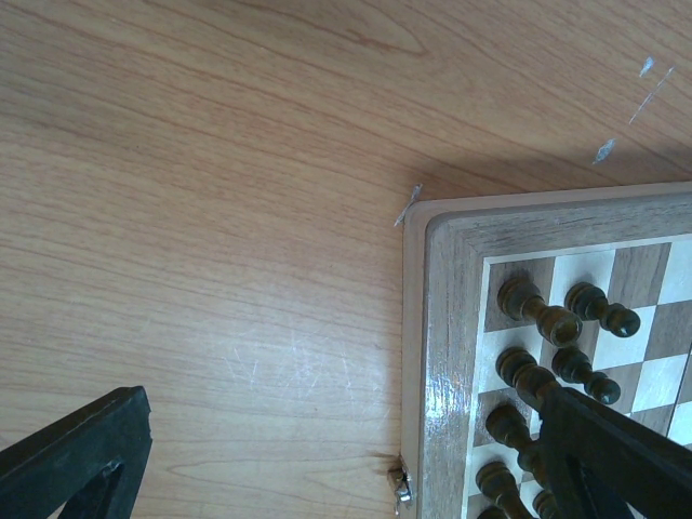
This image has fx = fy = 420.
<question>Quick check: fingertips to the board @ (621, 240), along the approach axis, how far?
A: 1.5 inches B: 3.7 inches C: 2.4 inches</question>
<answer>B</answer>
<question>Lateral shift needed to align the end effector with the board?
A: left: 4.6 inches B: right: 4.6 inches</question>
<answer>B</answer>
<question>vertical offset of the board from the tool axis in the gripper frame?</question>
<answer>Up: 0.2 inches</answer>
